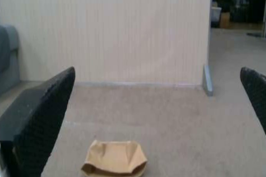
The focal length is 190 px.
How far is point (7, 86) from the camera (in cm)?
114.6
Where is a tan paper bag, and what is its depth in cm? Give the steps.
Position in the image: (113, 160)
Edges: (85, 159), (147, 161)
Size in the image = sqrt((147 - 85)^2 + (161 - 159)^2) = 62 px
Real size ≈ 18.1 cm
Depth = focal length * real size / size in the image = 190 * 18.1 / 62 = 55.5 cm
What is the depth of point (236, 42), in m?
2.543
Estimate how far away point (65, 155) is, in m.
0.654
